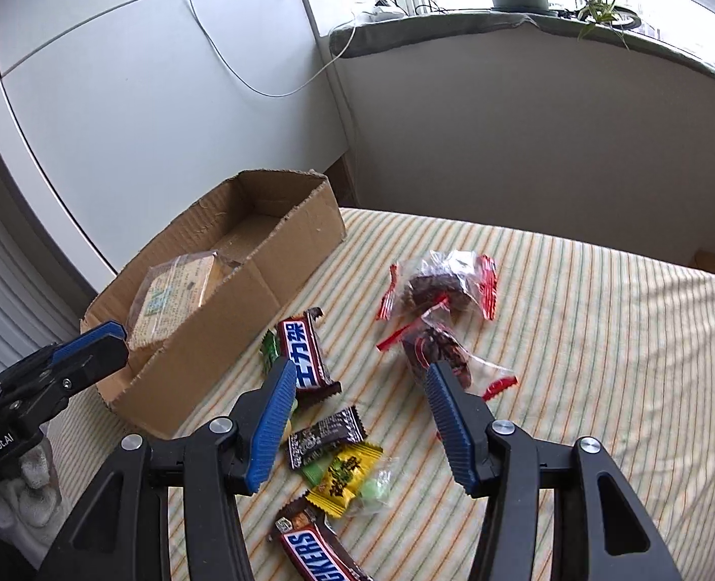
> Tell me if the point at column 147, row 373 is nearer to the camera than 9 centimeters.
nope
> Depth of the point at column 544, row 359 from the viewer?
17.4 centimeters
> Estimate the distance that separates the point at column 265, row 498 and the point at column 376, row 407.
9.3 centimeters
